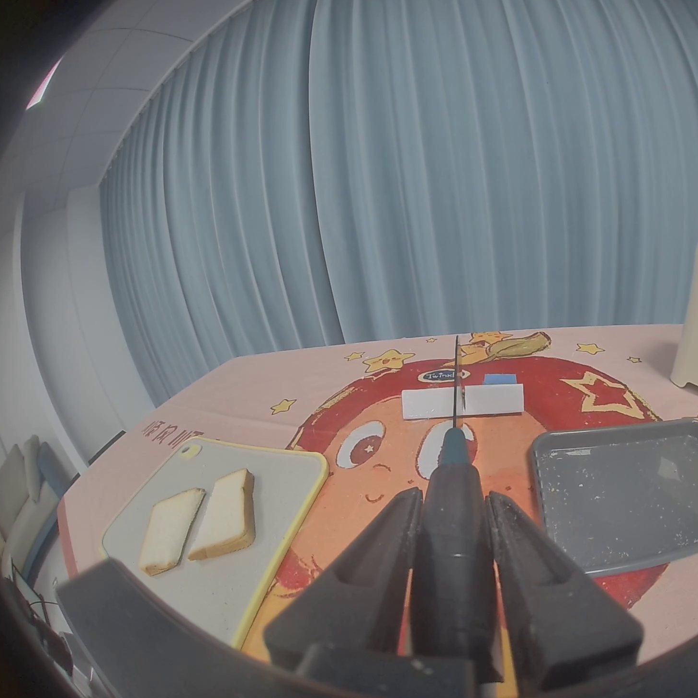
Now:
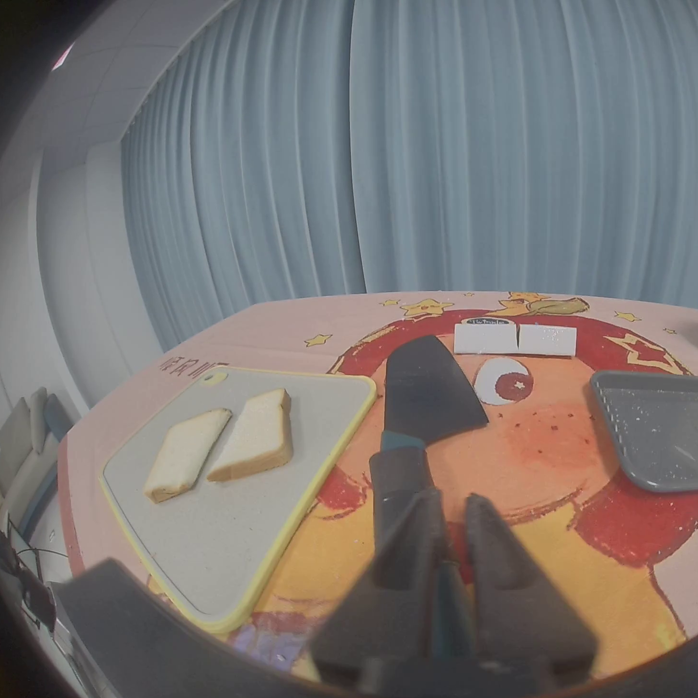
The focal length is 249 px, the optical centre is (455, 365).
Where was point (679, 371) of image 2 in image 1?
[639, 412]
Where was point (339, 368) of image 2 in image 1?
[298, 442]
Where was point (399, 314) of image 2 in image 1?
[361, 371]
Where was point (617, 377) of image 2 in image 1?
[562, 437]
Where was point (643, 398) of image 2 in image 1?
[591, 457]
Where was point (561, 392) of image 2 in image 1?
[503, 459]
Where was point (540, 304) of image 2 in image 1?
[501, 345]
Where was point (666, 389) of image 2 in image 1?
[619, 441]
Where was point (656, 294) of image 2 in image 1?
[629, 306]
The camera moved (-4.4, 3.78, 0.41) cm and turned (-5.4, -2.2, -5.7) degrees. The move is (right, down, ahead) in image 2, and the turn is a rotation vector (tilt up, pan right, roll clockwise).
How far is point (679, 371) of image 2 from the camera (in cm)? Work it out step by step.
Same point in image 1: (639, 412)
Lens distortion: too large to triangulate
Depth by eye ≈ 19.5 cm
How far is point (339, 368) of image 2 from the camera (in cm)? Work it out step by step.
Same point in image 1: (298, 442)
Lens distortion: too large to triangulate
Depth by eye ≈ 23.1 cm
